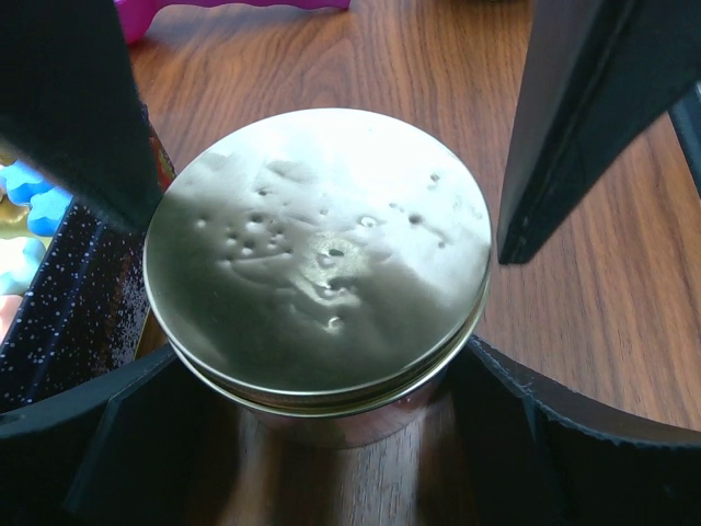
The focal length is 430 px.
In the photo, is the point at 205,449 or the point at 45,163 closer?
the point at 45,163

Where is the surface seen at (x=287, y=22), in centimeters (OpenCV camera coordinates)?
(-4.3, -15.1, 26.2)

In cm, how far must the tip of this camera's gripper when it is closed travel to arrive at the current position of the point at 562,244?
10.2

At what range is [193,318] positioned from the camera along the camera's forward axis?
0.088 meters

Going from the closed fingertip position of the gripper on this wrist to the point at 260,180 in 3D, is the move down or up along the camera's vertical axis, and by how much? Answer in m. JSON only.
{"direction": "up", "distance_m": 0.046}

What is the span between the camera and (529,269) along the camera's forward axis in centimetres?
17.0

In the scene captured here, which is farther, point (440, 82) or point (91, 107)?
point (440, 82)

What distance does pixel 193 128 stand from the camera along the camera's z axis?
0.707 feet

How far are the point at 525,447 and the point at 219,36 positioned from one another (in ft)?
0.892

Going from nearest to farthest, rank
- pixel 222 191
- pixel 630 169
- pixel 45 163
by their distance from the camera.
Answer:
pixel 45 163 → pixel 222 191 → pixel 630 169

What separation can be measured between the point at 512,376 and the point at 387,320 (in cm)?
3.5

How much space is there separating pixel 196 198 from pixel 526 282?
12.5cm

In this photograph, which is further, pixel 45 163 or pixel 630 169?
pixel 630 169

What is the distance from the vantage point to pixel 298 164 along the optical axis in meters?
0.109

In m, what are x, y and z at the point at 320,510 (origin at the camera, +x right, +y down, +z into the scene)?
(-0.011, 0.074, 0.129)

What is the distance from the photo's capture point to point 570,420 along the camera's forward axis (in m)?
0.073

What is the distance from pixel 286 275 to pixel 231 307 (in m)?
0.013

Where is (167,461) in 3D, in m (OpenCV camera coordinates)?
(-0.048, 0.049, 0.106)

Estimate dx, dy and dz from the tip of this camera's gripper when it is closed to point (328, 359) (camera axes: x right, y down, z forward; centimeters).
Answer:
(0.2, -0.6, -6.5)

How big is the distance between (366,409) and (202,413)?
0.225 ft

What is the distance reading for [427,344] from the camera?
0.084 metres

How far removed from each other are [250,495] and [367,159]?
0.350 ft

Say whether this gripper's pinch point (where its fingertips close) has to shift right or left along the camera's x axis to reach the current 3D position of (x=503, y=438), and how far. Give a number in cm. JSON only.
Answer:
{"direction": "right", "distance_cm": 4.1}

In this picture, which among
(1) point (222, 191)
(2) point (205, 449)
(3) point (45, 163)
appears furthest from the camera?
(2) point (205, 449)

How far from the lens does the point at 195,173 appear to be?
0.359ft

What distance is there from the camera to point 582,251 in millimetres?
173

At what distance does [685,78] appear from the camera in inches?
1.75
